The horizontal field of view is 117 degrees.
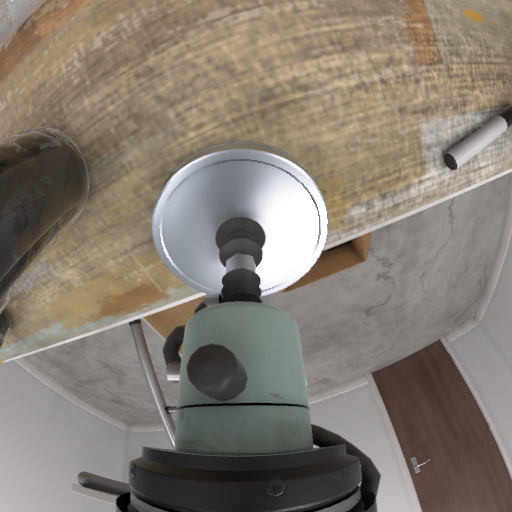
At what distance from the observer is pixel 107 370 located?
5.250ft

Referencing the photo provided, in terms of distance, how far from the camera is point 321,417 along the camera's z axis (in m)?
1.872

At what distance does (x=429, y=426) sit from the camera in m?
1.375

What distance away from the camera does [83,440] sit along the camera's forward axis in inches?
65.23

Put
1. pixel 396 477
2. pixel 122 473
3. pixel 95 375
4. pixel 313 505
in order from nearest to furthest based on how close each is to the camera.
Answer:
pixel 313 505 → pixel 396 477 → pixel 95 375 → pixel 122 473

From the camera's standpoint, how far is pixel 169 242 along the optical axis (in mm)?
122

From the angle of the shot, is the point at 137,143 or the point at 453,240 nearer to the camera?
the point at 137,143

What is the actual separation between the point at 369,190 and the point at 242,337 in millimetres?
172

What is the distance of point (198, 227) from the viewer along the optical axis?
4.63 inches

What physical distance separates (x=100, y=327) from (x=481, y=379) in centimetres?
268.1

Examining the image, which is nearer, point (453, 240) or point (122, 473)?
point (453, 240)

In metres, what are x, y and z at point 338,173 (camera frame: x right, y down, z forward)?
(0.062, -0.062, 0.175)

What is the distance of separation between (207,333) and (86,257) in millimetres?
188

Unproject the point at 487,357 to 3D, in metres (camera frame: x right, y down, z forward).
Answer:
(2.172, 0.952, 1.495)

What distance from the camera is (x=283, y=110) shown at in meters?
0.146

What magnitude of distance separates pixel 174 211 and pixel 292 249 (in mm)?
62

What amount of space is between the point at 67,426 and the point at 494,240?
4.127 meters

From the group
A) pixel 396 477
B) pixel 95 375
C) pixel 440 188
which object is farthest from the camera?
pixel 95 375

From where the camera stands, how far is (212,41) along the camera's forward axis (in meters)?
0.115

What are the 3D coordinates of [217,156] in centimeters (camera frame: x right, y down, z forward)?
(-1.6, -4.1, 9.6)

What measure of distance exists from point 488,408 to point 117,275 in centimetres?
263.7

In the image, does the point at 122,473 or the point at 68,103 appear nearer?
the point at 68,103

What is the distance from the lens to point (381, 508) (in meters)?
1.018
